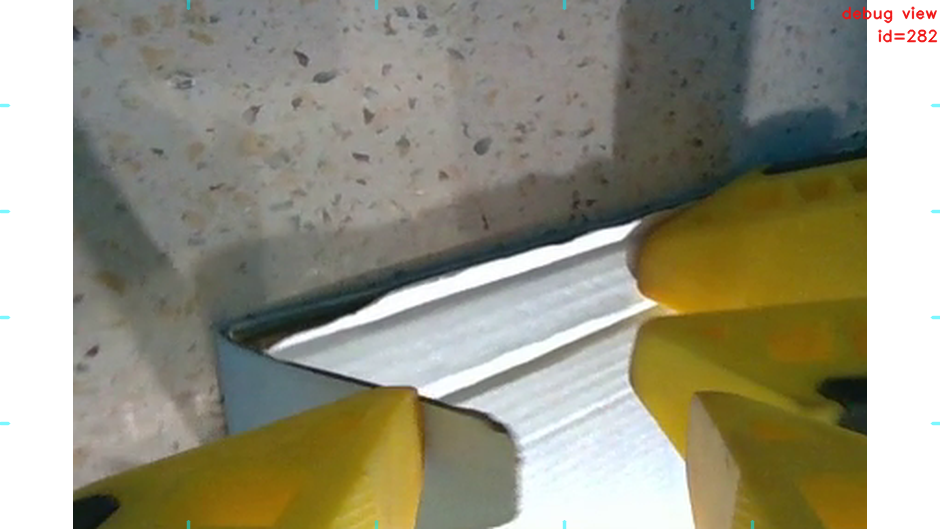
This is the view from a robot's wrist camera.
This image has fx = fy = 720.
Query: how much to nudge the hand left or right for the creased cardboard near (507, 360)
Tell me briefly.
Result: My estimate is 0.9 centimeters to the left.
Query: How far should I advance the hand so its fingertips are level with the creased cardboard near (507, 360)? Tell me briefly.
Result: Still 4.5 centimeters.
